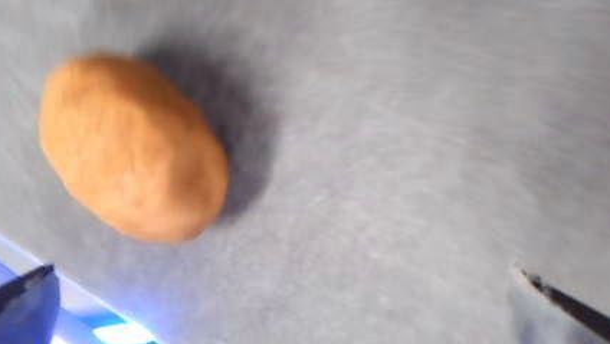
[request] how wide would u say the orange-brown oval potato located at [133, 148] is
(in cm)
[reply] 5.9 centimeters.
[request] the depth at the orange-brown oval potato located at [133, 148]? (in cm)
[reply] 24.7 centimeters.
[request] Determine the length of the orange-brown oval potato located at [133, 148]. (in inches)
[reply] 3.5 inches.
